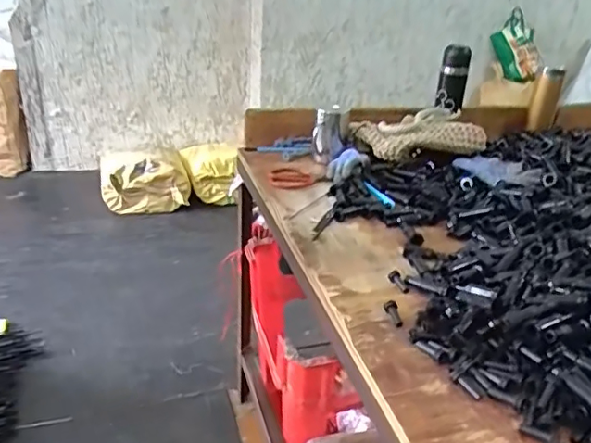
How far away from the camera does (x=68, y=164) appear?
2.61 meters

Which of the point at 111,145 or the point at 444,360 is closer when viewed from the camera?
the point at 444,360

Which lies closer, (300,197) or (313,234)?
(313,234)

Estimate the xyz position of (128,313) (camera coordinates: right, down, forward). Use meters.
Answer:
(-0.550, 0.303, 1.807)

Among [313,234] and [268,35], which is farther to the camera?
[268,35]

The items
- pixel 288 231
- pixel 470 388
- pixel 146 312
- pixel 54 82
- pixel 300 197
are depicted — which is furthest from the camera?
pixel 54 82

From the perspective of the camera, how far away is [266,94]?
2.72m

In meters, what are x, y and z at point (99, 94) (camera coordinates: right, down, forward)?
(-0.914, -0.594, 2.562)

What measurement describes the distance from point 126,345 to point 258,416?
1.669 ft

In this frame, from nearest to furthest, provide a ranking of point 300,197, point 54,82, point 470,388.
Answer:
1. point 470,388
2. point 300,197
3. point 54,82

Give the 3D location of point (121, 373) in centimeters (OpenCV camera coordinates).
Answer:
(-51.1, 44.6, 161.6)

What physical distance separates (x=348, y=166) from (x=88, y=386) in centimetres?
100.3

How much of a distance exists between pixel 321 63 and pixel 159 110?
848 mm

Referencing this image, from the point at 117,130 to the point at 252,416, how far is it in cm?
181.2

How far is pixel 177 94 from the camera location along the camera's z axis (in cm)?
268.8

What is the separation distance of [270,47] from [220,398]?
67.14 inches

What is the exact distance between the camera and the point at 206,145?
287.1 centimetres

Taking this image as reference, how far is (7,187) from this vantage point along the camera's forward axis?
98.98 inches

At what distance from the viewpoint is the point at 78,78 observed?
2441 mm

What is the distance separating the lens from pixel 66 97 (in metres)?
2.50

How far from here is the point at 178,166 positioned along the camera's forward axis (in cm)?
234.1

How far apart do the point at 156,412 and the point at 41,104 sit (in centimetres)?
171.2

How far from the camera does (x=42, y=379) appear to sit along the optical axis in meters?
1.52
